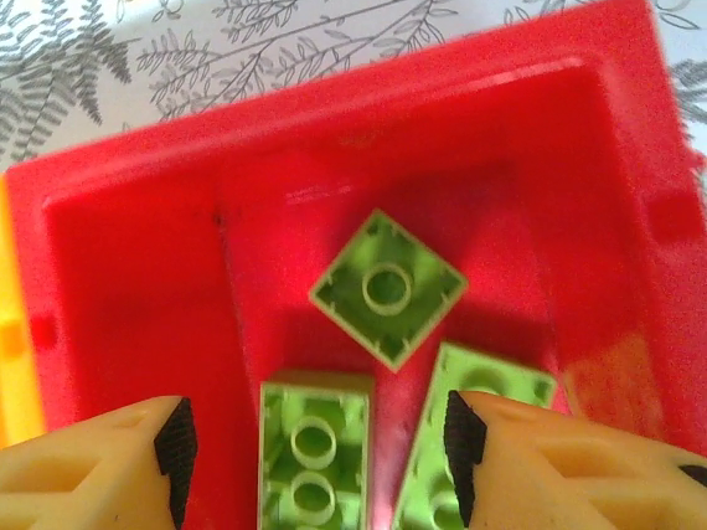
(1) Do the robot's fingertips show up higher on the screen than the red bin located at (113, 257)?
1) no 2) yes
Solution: 1
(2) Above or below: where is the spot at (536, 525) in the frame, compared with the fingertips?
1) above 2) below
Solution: 2
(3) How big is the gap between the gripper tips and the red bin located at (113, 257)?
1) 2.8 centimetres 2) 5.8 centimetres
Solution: 2
